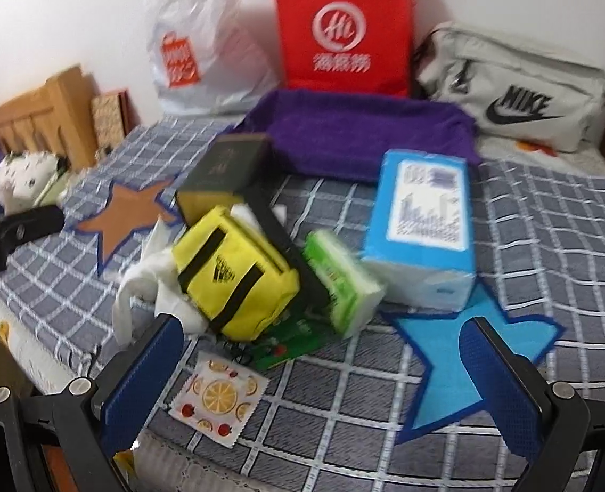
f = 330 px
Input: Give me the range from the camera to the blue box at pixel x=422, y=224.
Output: 25.7 centimetres
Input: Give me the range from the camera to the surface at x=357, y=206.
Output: 36.8 centimetres
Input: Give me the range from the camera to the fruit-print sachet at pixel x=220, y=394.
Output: 23.0 centimetres
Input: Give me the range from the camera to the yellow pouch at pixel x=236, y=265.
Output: 24.7 centimetres
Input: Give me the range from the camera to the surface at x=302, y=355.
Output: 24.9 centimetres
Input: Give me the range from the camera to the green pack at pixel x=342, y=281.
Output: 23.7 centimetres
